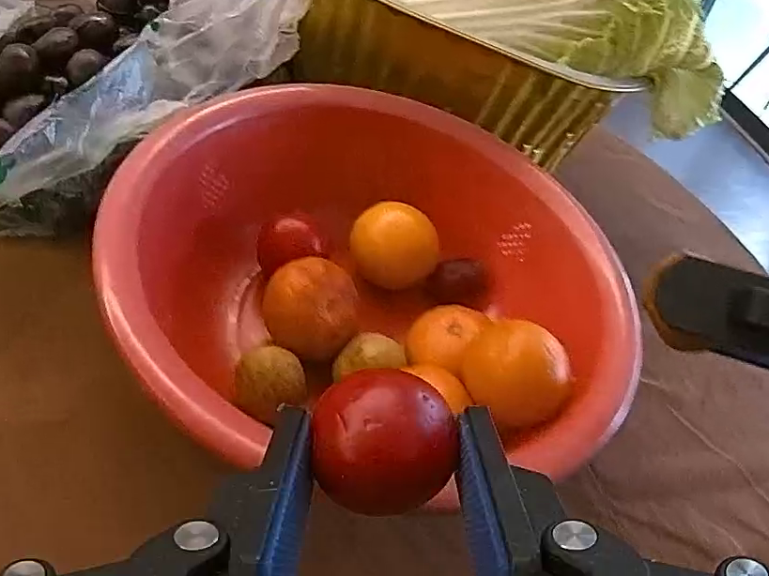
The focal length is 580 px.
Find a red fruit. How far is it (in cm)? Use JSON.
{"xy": [382, 429], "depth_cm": 10.7}
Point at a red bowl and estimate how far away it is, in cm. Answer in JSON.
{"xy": [184, 208], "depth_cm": 20.7}
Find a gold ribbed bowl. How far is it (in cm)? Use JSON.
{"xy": [366, 38], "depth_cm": 27.2}
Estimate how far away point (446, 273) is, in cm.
25.7
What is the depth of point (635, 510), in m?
0.213
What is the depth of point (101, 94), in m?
0.198
